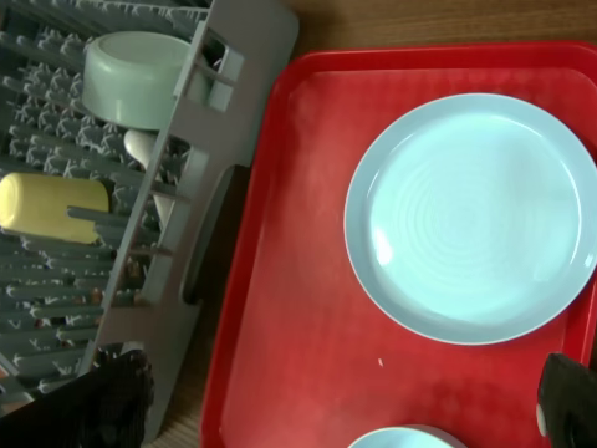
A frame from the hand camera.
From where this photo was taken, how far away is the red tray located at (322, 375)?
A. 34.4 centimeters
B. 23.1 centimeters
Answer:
A. 34.4 centimeters
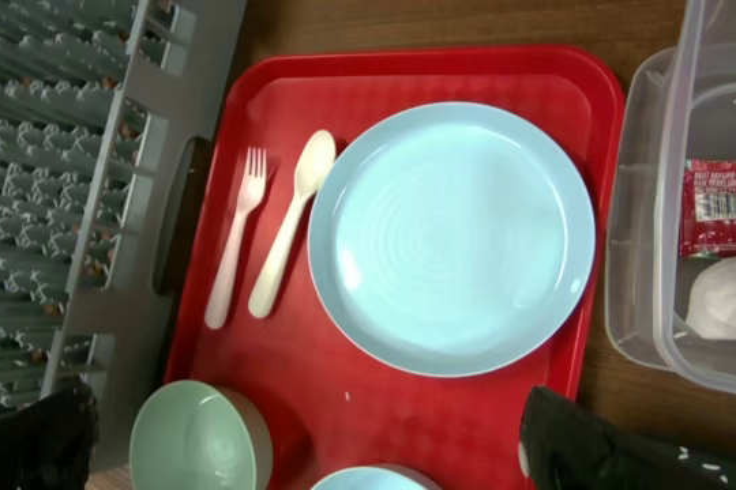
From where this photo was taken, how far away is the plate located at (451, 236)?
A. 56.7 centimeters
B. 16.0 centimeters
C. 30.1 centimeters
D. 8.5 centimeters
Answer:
C. 30.1 centimeters
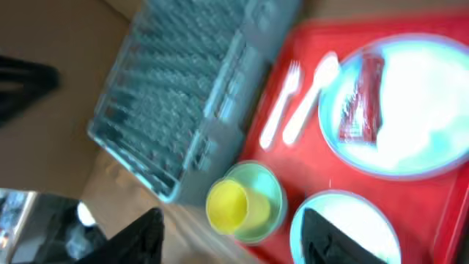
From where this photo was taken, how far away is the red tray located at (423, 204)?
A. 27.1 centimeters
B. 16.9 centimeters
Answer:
A. 27.1 centimeters
